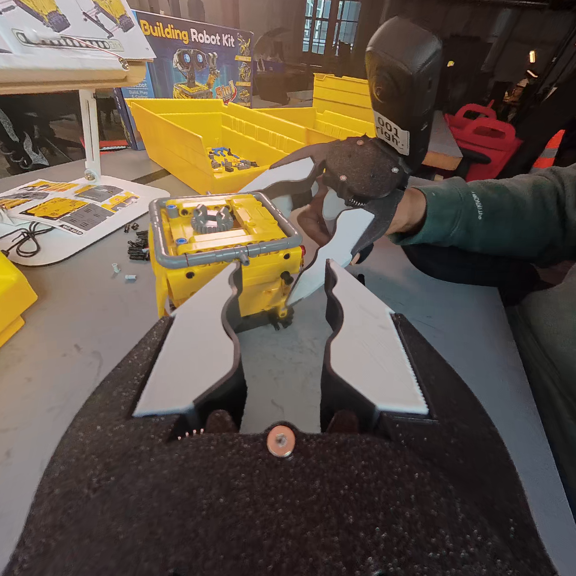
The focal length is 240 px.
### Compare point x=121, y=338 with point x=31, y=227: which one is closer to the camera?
point x=121, y=338

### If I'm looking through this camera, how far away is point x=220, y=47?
approx. 54.2 centimetres

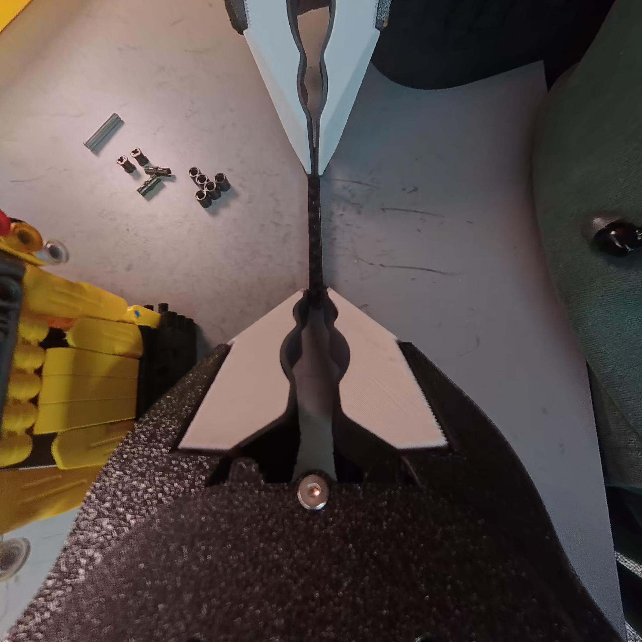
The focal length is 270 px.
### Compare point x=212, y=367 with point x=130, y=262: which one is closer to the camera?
point x=212, y=367

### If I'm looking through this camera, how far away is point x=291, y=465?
approx. 13.4 centimetres

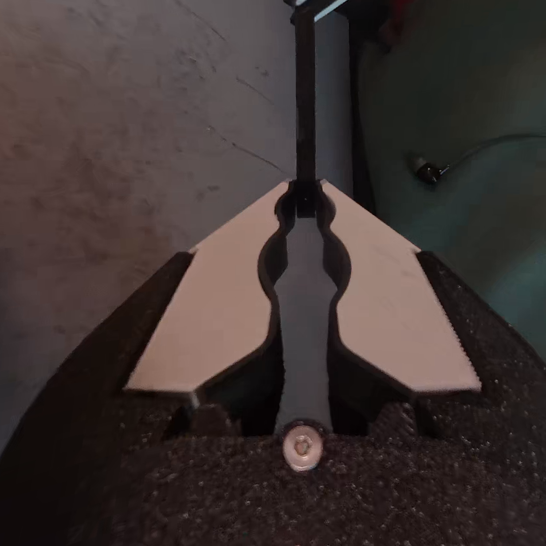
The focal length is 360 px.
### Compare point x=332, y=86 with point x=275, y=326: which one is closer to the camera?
point x=275, y=326

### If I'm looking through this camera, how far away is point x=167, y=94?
approx. 14.7 centimetres

